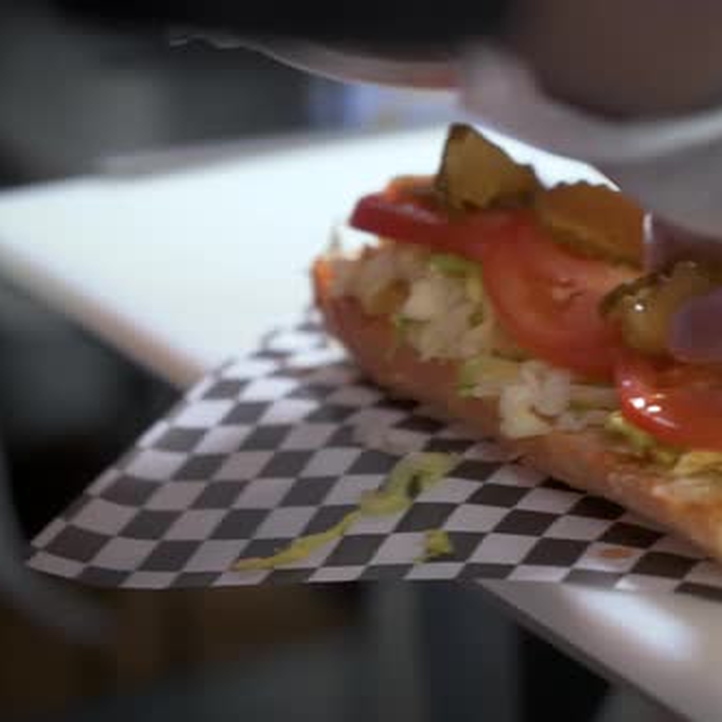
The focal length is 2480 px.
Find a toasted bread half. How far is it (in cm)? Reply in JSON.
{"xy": [712, 496], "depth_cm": 54.9}
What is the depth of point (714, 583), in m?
0.549
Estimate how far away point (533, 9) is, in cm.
43.8
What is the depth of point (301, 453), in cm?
63.4
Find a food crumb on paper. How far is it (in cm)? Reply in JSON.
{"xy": [368, 505], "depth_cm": 59.2}
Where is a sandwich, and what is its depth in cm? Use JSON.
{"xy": [640, 414], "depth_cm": 56.6}
